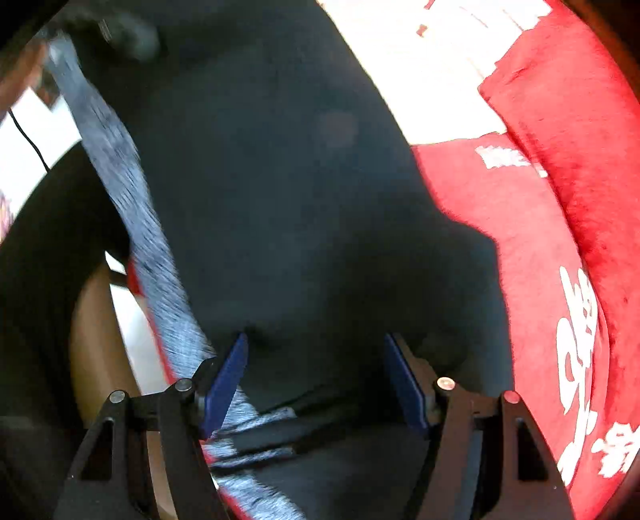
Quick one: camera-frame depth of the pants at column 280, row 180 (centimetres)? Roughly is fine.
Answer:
14 cm
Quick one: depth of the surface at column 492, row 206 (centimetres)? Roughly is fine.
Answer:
17 cm
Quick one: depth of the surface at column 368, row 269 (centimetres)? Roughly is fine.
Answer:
13 cm
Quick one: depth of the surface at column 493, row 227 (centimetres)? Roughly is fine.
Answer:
16 cm
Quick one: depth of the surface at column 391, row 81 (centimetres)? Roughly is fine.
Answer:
20 cm
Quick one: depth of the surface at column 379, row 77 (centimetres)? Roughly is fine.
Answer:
20 cm
